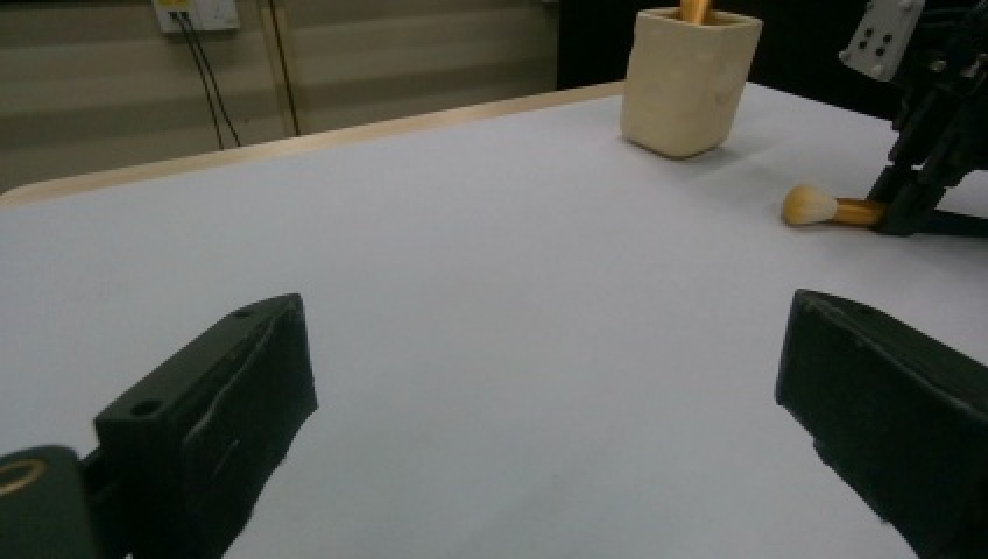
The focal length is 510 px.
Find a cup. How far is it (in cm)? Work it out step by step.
Pixel: (686, 78)
Edge pixels: (630, 61), (742, 95)
Apparent size = sqrt((742 - 630)^2 + (95 - 61)^2) = 117 px
Actual size: about 9.9 cm
Distance = focal length * actual size / apparent size = 510 * 9.9 / 117 = 43.2 cm
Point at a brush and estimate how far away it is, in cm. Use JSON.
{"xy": [816, 208], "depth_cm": 35.1}
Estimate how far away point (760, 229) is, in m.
0.351
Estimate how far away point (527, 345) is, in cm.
25.0
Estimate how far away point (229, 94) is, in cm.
132.9
